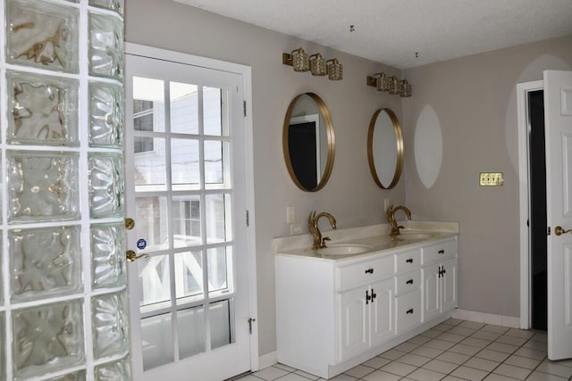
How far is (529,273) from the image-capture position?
404cm

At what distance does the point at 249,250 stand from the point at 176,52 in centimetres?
138

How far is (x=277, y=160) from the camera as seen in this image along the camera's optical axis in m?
3.44

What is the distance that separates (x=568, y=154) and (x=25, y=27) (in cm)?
343

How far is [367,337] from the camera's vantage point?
129 inches

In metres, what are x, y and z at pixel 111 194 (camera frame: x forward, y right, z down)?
(1.18, -0.44, 0.01)

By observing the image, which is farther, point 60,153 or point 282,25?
point 282,25

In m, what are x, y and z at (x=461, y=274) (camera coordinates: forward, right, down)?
(4.41, 1.66, 0.79)

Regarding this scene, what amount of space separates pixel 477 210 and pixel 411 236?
0.64 meters

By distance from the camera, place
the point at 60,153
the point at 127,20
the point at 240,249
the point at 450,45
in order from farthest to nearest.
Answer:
the point at 450,45
the point at 240,249
the point at 127,20
the point at 60,153

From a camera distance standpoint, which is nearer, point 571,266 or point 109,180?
point 109,180

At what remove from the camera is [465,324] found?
13.9ft

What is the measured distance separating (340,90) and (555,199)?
1.85 meters

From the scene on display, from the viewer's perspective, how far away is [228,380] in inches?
121

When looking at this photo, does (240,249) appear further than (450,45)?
No

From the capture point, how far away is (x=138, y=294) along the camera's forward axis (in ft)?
8.73

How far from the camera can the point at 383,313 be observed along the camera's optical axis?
344 cm

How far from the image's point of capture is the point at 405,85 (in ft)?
14.8

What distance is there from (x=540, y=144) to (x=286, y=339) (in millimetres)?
2744

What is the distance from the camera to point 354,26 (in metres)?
3.38

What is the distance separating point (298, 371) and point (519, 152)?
2.64 meters

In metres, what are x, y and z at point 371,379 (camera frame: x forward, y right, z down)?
(3.06, 0.56, 1.24)

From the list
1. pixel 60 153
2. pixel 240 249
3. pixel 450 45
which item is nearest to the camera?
pixel 60 153
